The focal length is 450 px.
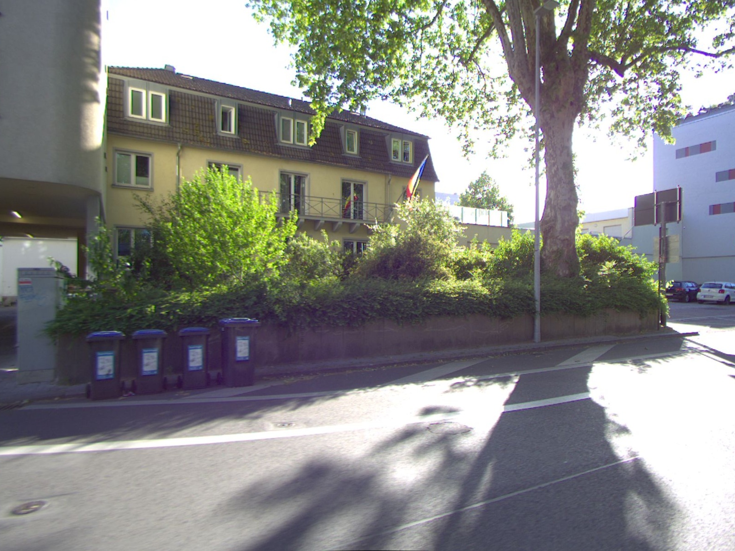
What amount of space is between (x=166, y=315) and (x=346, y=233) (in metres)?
17.7

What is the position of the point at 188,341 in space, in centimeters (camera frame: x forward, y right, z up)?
(716, -280, -99)

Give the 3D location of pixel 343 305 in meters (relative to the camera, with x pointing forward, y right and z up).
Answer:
(9.52, -0.50, -0.61)

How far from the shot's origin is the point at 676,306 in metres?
24.6

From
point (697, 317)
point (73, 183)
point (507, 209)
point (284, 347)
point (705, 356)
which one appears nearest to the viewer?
point (284, 347)

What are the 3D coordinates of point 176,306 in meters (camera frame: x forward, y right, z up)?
(8.19, -3.41, -0.53)

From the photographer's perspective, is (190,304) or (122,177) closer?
(190,304)

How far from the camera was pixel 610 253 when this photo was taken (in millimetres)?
17413

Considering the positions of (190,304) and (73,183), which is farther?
(73,183)

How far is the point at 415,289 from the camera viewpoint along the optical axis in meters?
10.9

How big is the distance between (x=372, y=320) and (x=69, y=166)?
7.79 metres

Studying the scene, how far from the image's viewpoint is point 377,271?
13.4 metres

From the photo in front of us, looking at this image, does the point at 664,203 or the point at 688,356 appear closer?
the point at 688,356

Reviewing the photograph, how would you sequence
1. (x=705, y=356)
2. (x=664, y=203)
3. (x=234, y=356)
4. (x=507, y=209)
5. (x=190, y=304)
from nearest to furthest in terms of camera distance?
(x=234, y=356) < (x=190, y=304) < (x=705, y=356) < (x=664, y=203) < (x=507, y=209)

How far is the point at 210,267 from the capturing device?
9.87 metres

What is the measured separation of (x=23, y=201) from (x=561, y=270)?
54.0 feet

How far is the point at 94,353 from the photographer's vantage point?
655cm

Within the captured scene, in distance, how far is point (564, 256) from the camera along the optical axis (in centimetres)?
1494

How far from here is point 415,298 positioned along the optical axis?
1053cm

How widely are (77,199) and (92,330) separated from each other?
7058mm

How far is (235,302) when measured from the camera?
8883 mm

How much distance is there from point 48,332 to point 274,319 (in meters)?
3.63

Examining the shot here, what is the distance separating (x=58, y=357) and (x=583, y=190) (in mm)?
14820
